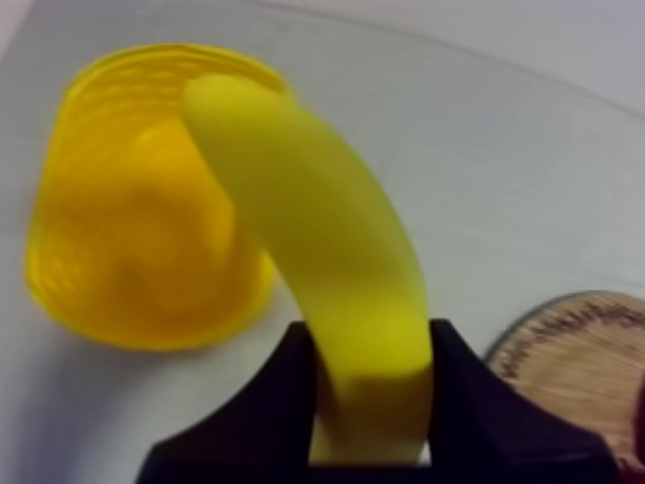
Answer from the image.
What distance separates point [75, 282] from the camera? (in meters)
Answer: 0.361 m
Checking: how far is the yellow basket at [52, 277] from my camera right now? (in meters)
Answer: 0.339 m
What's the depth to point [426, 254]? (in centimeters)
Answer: 46.6 cm
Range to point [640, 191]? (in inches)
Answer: 19.6 in
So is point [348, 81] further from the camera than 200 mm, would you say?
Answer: Yes
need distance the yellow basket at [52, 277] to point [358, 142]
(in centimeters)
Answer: 31.2 cm
